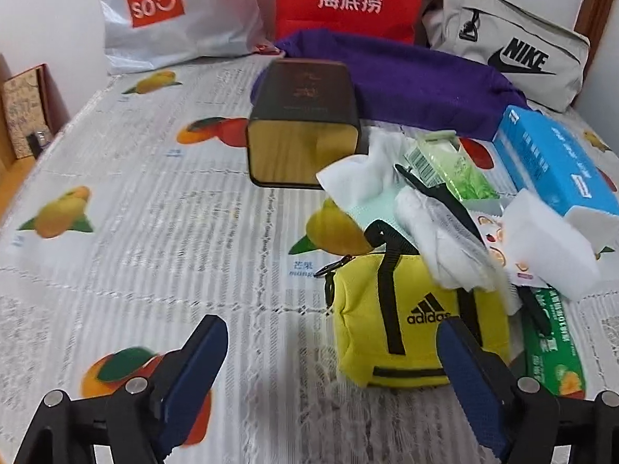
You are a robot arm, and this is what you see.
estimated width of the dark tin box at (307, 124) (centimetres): 8
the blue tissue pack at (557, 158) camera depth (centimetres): 23
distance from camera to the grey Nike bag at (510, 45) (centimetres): 41
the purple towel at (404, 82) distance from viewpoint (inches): 16
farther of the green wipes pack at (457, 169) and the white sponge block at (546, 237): green wipes pack
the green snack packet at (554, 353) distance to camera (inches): 7
